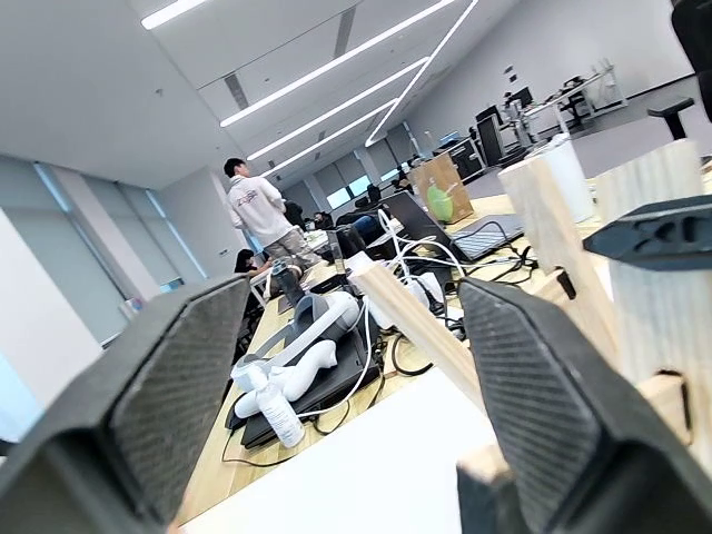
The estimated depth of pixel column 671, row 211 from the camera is 0.110 metres.
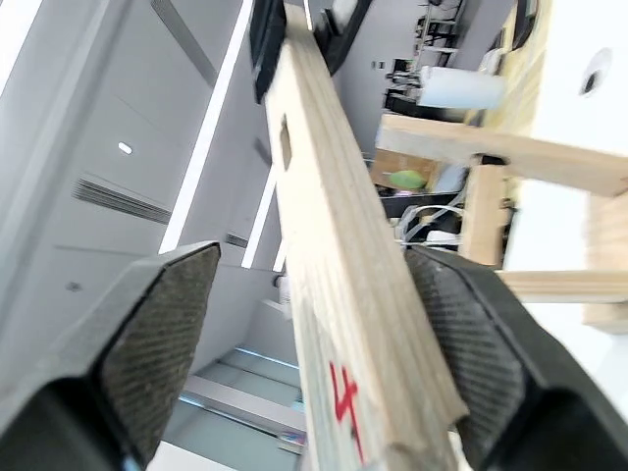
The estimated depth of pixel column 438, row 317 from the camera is 0.073 metres.
